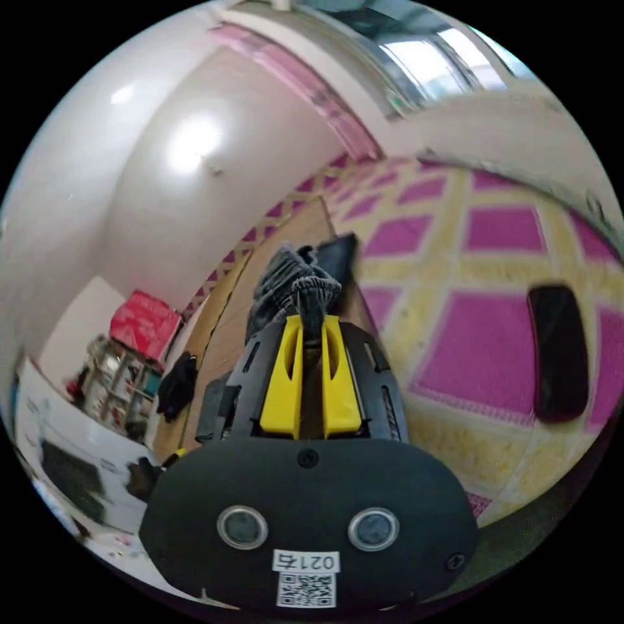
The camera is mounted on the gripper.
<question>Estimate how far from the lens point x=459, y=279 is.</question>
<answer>About 0.29 meters</answer>
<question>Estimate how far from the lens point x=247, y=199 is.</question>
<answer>About 1.68 meters</answer>
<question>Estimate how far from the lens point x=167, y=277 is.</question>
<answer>About 2.22 meters</answer>
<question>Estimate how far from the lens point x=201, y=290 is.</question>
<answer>About 2.43 meters</answer>
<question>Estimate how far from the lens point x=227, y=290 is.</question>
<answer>About 1.63 meters</answer>
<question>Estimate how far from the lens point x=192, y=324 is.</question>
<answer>About 2.14 meters</answer>
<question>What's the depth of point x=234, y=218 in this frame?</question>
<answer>About 1.81 meters</answer>
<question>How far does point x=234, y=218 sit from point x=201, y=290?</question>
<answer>About 1.23 meters</answer>
